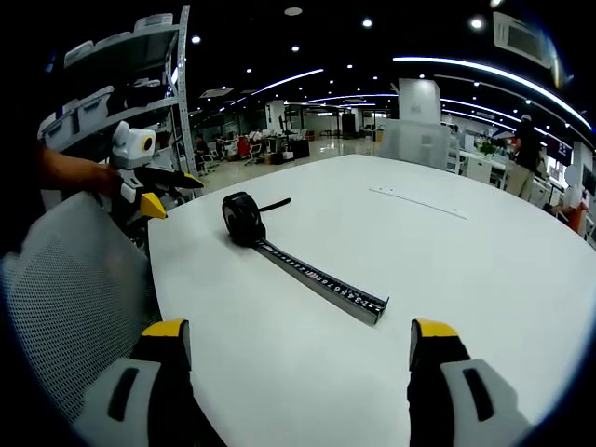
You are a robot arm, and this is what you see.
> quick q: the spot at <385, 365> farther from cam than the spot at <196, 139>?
Nope.
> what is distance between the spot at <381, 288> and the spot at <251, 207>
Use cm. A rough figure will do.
24 cm.
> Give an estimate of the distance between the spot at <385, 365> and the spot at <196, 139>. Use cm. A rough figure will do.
631 cm.
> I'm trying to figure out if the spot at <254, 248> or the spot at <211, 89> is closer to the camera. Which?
The spot at <254, 248>.
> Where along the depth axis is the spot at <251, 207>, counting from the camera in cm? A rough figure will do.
32 cm.
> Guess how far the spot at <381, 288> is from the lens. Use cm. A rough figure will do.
23 cm.
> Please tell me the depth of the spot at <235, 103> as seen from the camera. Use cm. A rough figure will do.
526 cm.
